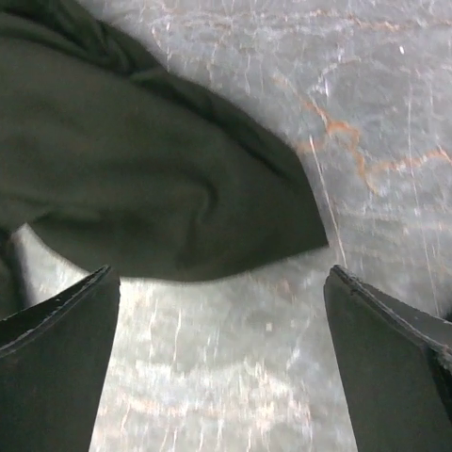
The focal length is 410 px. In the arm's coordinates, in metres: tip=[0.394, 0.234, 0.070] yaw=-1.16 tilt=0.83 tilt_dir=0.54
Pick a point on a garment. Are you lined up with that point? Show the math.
Garment: pixel (15, 121)
Where the gripper would land if lowered straight down: (233, 259)
Error right in the picture ~ -0.096 m
Error up in the picture ~ 0.062 m
Picture right, in the arm's axes = (cos(yaw), sin(yaw)) = (cos(-1.16), sin(-1.16)) = (0.399, -0.917)
Picture up, in the arm's axes = (-sin(yaw), cos(yaw)) = (0.917, 0.399)
Move = error right * picture right + error up * picture up = -0.096 * (0.399, -0.917) + 0.062 * (0.917, 0.399) = (0.019, 0.113) m
Goal = tip + move = (0.394, 0.234) + (0.019, 0.113) = (0.413, 0.347) m
Distance to move = sqrt(0.019**2 + 0.113**2) = 0.115 m
Lined up (within 0.02 m)? 0.115 >= 0.02, so no
